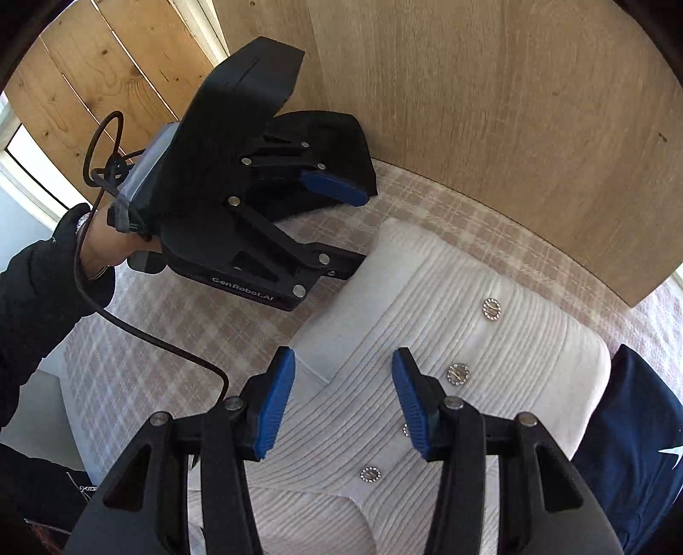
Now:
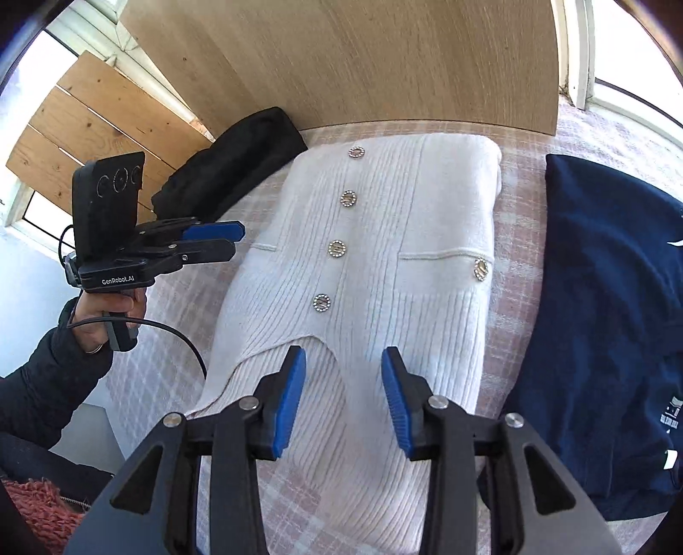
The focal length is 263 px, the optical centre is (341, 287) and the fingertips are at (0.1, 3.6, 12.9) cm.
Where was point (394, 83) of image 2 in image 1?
[523, 177]
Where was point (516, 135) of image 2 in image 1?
[605, 295]
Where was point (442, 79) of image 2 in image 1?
[579, 209]
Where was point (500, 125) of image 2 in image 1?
[596, 277]
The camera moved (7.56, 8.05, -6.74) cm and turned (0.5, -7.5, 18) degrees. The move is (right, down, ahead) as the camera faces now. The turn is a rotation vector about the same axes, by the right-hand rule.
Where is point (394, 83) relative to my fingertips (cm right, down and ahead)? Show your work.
In image 1: (523, 177)
Lens distortion: too large to triangulate
Depth ≈ 20.5 cm
Right of the camera ≈ 5.4 cm
Down from the camera ≈ -20.7 cm
Offset = (right, down, depth) - fingertips = (5.4, -20.7, 20.5) - (0.1, 3.6, 12.9) = (5.3, -24.3, 7.6) cm
Between the fingers? no
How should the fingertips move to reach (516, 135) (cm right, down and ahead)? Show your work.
In image 1: (605, 295)
Lens distortion: too large to triangulate
Depth ≈ 18.5 cm
Right of the camera ≈ 17.4 cm
Down from the camera ≈ -15.1 cm
Offset = (right, down, depth) - fingertips = (17.4, -15.1, 18.5) - (0.1, 3.6, 12.9) = (17.3, -18.7, 5.6) cm
Between the fingers? no
